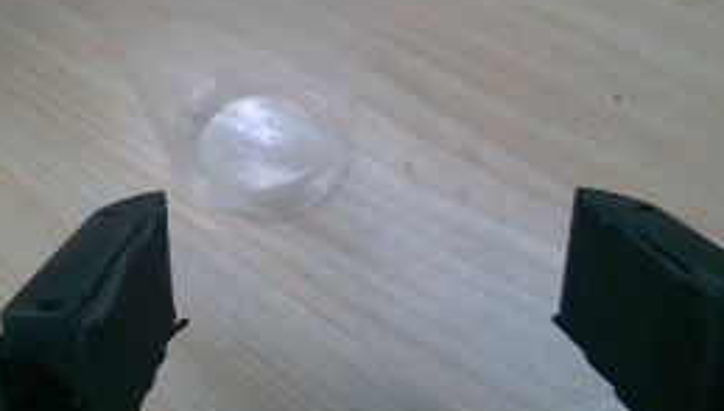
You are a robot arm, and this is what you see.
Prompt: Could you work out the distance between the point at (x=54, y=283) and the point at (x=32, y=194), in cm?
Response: 10.0 cm

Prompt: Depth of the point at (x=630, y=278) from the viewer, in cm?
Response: 8.5 cm

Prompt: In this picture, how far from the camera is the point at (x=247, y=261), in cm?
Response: 14.7 cm

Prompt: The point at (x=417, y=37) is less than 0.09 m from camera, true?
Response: No

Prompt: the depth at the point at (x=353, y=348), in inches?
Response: 5.4 in

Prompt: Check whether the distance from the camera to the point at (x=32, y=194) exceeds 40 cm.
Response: No

